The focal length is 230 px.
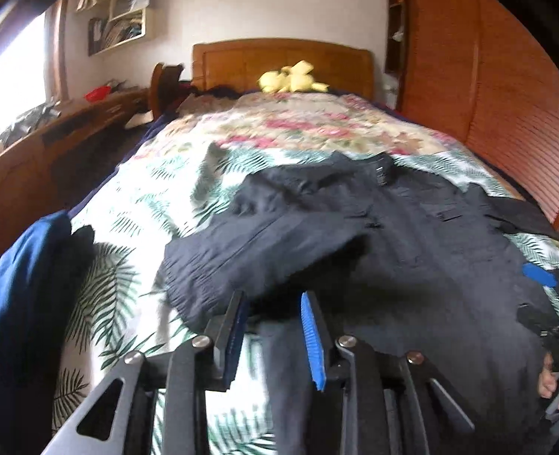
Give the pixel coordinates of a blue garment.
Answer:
(21, 289)

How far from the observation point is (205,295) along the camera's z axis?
17.3 cm

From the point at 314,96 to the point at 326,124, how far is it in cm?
56.9

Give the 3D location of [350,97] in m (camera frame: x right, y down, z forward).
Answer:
(0.515, -0.943, 1.414)

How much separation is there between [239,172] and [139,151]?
0.465 m

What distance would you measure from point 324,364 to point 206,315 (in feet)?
0.429

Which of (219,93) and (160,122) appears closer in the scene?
(160,122)

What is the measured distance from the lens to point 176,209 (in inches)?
13.95

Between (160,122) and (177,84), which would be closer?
(160,122)

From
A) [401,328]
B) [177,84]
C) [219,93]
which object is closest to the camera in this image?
[401,328]

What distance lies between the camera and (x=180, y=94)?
1184mm

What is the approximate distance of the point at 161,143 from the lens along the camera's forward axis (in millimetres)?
703

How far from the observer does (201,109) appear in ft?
3.754

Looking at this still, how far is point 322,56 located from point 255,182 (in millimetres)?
1693

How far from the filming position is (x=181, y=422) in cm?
3.7

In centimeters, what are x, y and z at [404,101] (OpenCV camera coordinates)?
(92.3, -94.6, 132.6)

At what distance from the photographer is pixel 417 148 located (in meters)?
0.705

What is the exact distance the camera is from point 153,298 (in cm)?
21.3
